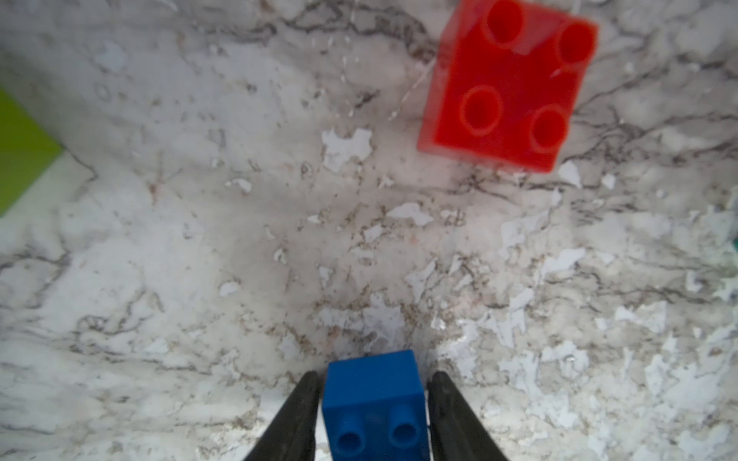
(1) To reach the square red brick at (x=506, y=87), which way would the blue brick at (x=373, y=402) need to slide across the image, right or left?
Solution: right
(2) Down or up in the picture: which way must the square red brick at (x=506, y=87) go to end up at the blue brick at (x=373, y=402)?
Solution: down
